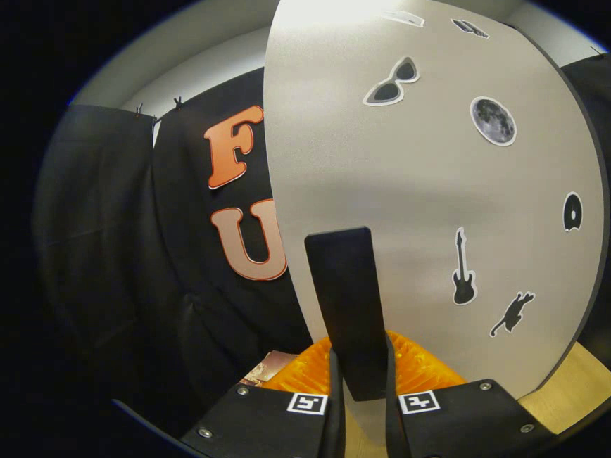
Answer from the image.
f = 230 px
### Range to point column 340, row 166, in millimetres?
137 mm.

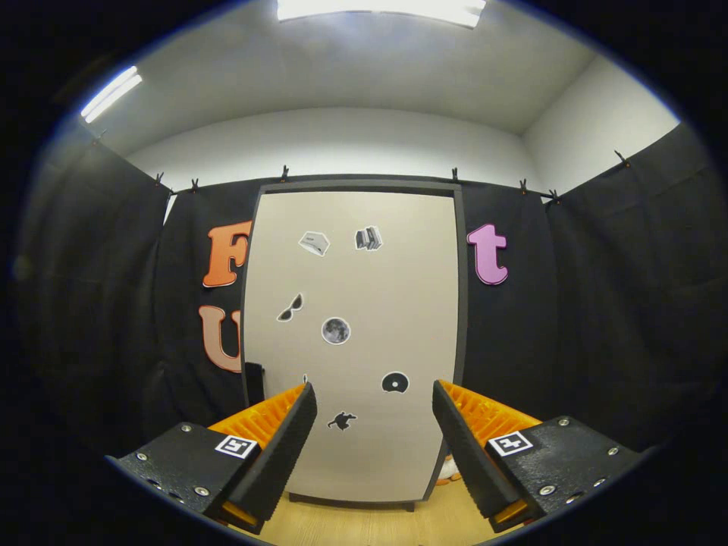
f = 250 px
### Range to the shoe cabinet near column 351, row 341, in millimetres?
363 mm.

